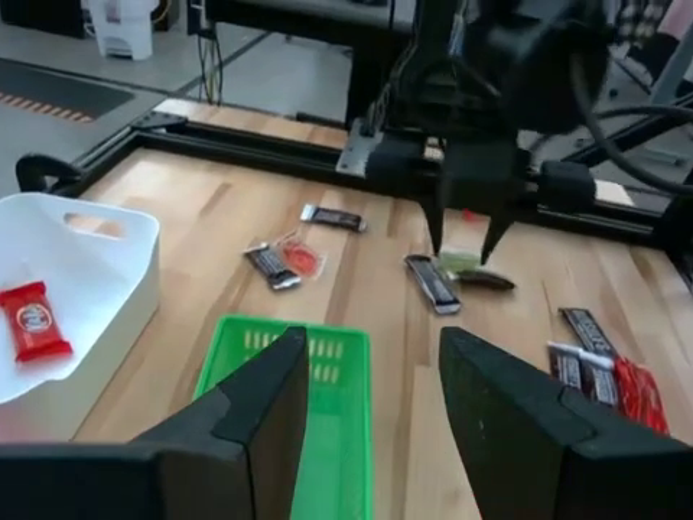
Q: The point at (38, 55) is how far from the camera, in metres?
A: 3.244 metres.
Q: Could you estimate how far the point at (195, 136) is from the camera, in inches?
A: 26.7 inches.
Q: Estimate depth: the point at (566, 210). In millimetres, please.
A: 383 millimetres.
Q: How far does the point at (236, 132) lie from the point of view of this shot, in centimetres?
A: 68.8 centimetres.
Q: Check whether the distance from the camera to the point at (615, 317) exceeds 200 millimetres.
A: Yes.
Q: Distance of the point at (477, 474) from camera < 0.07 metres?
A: No.
